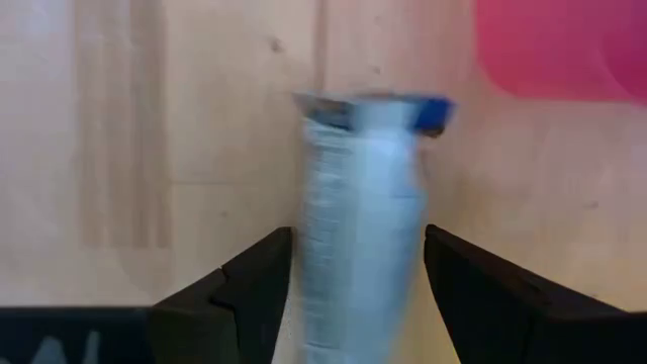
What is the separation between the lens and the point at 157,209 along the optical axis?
0.101 metres

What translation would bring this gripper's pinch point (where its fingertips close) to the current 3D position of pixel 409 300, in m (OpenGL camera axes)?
(0.019, -0.022, -0.005)

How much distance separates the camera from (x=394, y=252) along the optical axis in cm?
9.6

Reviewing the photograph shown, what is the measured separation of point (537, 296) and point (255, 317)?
5.7cm

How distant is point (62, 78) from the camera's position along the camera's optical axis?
91 millimetres

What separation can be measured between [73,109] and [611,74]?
6.59 inches

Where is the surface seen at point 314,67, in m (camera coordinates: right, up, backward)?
(-0.003, 0.035, -0.097)

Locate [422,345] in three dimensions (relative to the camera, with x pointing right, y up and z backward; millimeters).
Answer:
(35, -58, -117)

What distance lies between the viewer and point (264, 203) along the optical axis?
104 millimetres

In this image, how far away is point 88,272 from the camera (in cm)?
10.2

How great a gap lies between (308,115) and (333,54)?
0.071ft

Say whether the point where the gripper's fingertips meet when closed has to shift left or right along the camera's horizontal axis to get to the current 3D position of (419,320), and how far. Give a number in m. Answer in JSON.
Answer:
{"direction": "right", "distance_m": 0.023}

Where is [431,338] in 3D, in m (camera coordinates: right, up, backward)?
(0.038, -0.056, -0.117)

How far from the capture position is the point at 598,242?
0.383 feet

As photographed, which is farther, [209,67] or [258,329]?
[209,67]

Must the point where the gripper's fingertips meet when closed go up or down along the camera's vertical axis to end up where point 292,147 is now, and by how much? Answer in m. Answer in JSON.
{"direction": "up", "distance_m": 0.030}

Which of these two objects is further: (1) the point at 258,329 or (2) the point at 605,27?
(2) the point at 605,27

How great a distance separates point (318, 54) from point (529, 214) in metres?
0.089

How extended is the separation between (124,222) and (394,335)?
0.093 m

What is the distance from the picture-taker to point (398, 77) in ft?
0.329

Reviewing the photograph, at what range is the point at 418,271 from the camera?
0.112 metres

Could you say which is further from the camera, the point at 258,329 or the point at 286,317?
the point at 286,317

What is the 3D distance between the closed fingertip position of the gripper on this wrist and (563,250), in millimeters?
75

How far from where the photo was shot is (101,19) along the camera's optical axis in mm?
89

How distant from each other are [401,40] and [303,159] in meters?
0.047
